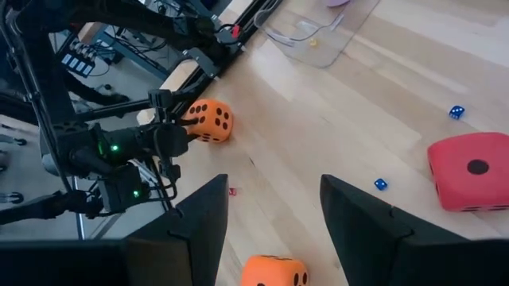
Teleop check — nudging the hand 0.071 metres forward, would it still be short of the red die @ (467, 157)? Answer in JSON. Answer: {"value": true}
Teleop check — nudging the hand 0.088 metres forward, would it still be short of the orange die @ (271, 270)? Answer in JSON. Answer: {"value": true}
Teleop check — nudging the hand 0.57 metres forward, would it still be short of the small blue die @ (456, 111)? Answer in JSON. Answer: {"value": false}
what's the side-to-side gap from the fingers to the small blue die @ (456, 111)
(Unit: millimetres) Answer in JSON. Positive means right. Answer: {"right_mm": 281}
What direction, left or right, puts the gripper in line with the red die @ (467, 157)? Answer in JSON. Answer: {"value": "right"}
